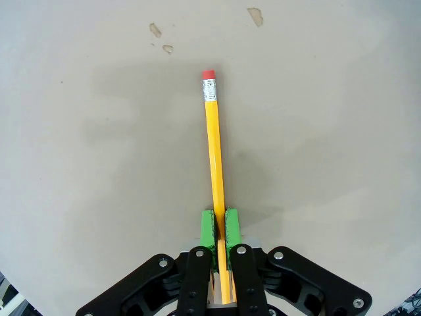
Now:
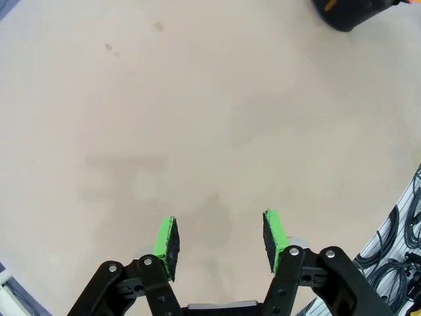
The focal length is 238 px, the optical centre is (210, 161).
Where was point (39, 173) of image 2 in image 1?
[32, 201]
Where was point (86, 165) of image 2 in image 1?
[96, 214]
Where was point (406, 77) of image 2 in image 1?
out of view
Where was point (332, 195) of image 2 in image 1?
[375, 287]
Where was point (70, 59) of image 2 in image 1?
[82, 42]
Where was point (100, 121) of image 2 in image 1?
[123, 162]
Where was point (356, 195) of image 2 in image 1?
[394, 286]
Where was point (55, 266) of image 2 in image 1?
[52, 290]
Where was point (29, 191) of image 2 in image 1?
[21, 216]
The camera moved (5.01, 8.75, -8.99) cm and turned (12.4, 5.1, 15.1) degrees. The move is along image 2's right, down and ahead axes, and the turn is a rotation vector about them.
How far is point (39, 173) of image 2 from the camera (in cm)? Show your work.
Same point in image 1: (32, 201)
Lens distortion: too large to triangulate
Estimated depth: about 21.6 cm
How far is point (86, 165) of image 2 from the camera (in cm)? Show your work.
Same point in image 1: (96, 214)
Lens distortion: too large to triangulate
Estimated depth: about 22.5 cm
